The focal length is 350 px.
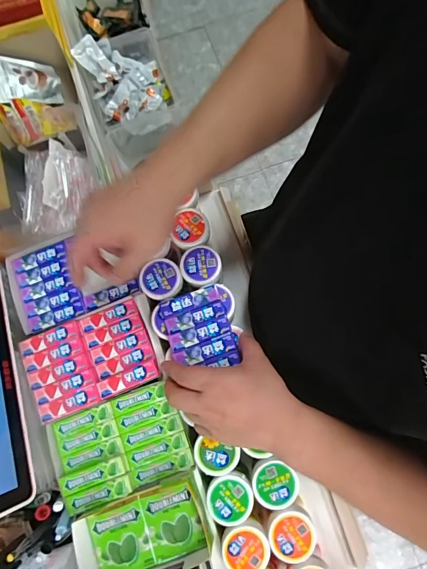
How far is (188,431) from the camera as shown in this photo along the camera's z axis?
0.417 m

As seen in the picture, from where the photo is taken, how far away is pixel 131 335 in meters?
0.448

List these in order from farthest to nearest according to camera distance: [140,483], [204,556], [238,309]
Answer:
[238,309]
[140,483]
[204,556]

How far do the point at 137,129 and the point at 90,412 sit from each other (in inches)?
20.88

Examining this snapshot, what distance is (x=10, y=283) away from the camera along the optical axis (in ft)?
1.557

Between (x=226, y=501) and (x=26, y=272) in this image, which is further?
(x=26, y=272)

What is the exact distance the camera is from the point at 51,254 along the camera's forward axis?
18.93 inches

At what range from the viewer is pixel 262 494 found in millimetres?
389

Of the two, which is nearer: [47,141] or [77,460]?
[77,460]

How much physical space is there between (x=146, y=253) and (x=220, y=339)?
0.138m

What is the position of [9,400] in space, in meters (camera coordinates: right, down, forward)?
(-0.205, 0.119, 0.361)

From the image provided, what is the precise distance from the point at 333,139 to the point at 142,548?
1.579 ft

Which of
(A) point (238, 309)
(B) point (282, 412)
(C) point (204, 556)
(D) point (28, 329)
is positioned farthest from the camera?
(A) point (238, 309)

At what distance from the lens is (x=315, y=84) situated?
33.5cm

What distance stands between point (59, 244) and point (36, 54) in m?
0.361

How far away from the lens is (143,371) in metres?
0.425

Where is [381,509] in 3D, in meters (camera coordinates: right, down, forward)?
(0.148, 0.197, 0.284)

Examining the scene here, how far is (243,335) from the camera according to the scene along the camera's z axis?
40.7cm

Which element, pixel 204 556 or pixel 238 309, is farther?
pixel 238 309

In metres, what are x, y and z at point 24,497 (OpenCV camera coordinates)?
(-0.178, 0.204, 0.335)

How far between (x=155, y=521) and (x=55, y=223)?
1.341 feet

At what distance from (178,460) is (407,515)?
0.809 feet

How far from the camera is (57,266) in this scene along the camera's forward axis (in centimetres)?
47.4
